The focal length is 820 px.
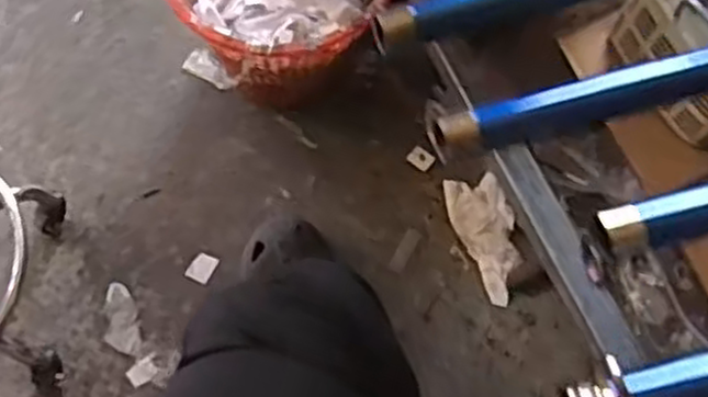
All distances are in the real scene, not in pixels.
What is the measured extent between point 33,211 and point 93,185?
96mm

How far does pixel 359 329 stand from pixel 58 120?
0.77 meters

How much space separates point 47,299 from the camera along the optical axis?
1060 millimetres

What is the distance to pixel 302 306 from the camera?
524mm

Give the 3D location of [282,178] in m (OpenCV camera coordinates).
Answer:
(-0.099, -0.029, 1.120)

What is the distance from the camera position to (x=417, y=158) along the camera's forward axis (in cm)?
112.2

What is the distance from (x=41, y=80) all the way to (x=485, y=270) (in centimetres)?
67.9

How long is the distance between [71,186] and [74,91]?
14.8 cm

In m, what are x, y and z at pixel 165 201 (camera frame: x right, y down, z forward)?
(-0.258, 0.003, 1.103)

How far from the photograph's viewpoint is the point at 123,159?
1114 mm

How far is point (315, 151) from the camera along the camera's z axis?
1131 millimetres

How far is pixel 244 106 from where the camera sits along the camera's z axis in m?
1.14

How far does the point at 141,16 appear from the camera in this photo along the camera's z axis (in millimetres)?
1182

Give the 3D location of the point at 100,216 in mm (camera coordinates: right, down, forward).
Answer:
(-344, 24, 1094)

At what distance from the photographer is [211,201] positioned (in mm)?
1110

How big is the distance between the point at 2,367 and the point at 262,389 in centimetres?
61.0

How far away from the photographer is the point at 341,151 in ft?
3.67
